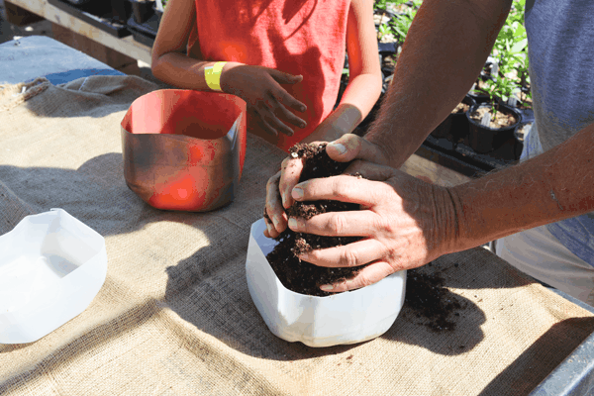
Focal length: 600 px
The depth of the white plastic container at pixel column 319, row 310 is 25.4 inches.
